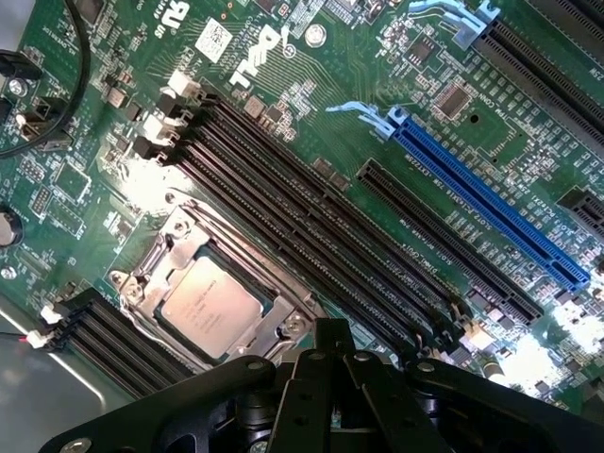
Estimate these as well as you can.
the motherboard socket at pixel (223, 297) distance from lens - 17.4 cm
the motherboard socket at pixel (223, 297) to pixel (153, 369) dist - 6.9 cm
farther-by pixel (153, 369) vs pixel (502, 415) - 11.9 cm
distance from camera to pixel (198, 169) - 16.4 cm
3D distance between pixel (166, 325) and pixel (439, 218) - 14.2 cm
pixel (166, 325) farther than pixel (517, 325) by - 3.4 cm
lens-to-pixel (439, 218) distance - 14.9 cm
